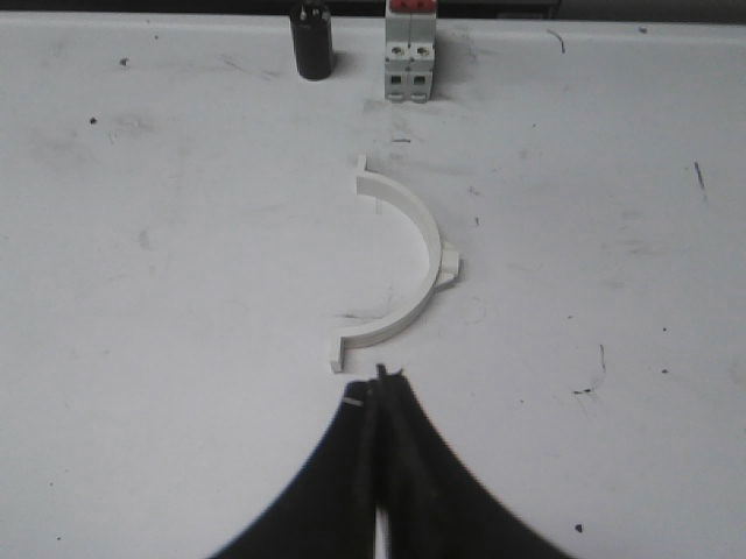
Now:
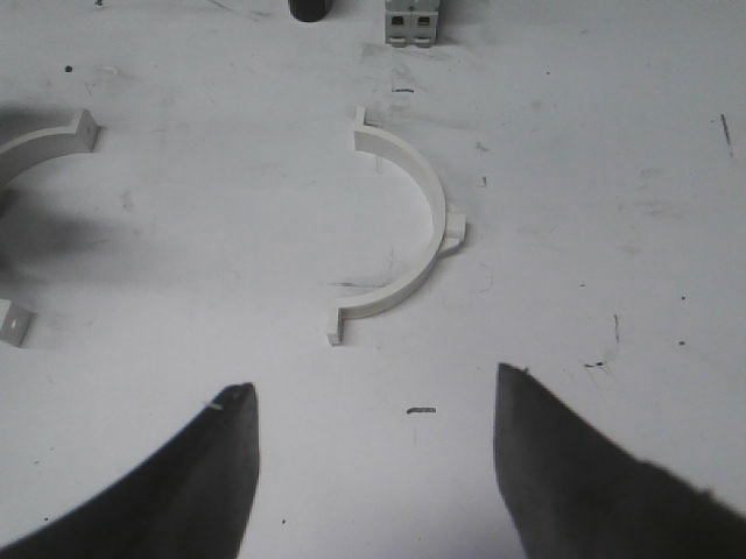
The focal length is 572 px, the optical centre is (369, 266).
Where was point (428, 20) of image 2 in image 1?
[423, 79]
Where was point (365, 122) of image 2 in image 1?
[366, 169]
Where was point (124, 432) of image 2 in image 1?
[134, 455]
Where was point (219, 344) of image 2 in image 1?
[227, 371]
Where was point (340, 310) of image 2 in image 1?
[342, 339]
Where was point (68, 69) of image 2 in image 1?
[92, 121]
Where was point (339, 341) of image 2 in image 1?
[341, 369]
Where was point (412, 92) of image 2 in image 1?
[409, 142]
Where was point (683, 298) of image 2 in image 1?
[665, 329]
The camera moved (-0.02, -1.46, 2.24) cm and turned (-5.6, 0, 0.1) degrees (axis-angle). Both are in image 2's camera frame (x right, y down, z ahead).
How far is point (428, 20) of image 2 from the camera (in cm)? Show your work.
Same point in image 1: (423, 79)
Lens distortion: small
Corrected for the turn = (423, 79) rotated by (5.6, 0, -0.1) degrees = (425, 15)
Parallax in y = 15 - 20 = -5 px, too small to triangulate
Depth by eye ≈ 38.9 cm
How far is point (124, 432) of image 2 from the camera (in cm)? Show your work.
Same point in image 1: (134, 455)
Lens distortion: small
Corrected for the turn = (134, 455) rotated by (5.6, 0, -0.1) degrees = (141, 395)
Parallax in y = 395 - 432 = -37 px
Pixels from centre = 395 - 266 = 129 px
Depth = (focal length · move down - pixels from centre · move ahead) / parallax = (572 · (-1.46) - 129 · 2.24) / (-37) = (-835.12 - 288.96) / (-37) = -1124.08 / (-37) = 30.4 cm
